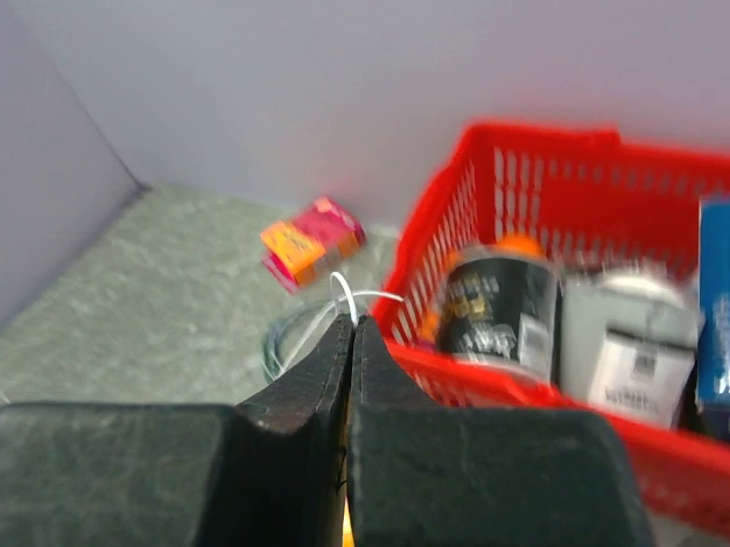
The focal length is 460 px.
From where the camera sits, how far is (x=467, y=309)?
371 millimetres

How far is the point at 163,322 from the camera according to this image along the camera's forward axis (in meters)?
0.725

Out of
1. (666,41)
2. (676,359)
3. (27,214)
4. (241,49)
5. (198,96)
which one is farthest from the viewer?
(27,214)

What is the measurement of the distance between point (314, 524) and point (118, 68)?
2.769ft

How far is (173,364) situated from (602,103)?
0.641 metres

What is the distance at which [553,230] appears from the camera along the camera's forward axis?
0.572 meters

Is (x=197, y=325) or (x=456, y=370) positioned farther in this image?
(x=197, y=325)

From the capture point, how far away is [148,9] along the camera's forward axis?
612 mm

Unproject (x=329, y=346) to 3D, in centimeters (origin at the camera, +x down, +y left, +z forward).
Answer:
(1.8, 0.9, 11.3)

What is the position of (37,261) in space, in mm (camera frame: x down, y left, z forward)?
(-21, 591, 828)

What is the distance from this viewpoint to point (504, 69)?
1.560 ft

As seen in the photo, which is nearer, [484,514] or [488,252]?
[484,514]

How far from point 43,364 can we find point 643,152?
86.0cm

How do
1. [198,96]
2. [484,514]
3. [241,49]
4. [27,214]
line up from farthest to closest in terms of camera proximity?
[27,214] > [198,96] > [241,49] > [484,514]

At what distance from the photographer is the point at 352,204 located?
2.516ft

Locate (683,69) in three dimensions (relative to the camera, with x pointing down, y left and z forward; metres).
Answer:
(-0.184, -0.288, 0.404)

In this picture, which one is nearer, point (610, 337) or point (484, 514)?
point (484, 514)

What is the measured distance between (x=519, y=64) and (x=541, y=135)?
79 mm

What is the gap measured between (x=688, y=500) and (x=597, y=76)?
1.285 feet

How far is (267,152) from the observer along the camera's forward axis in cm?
74.9

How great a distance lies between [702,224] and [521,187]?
0.649 ft

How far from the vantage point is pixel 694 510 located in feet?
1.293

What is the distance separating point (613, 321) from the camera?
0.344 m
